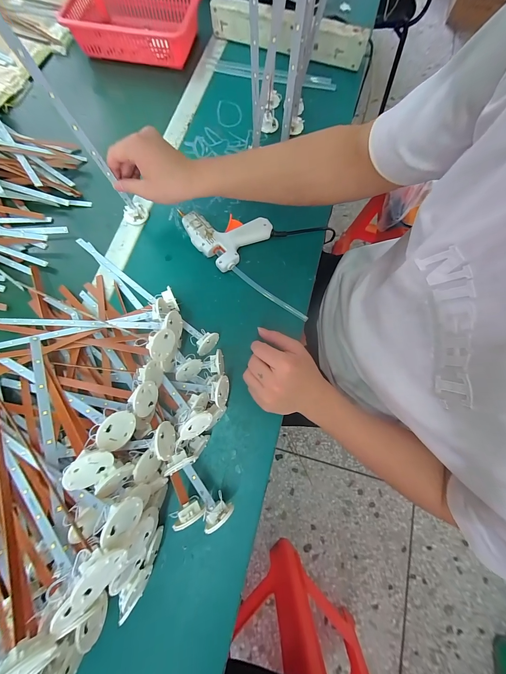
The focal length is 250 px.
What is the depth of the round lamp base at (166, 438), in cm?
27.2
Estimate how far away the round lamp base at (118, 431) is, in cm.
24.6
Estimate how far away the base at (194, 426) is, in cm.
27.7
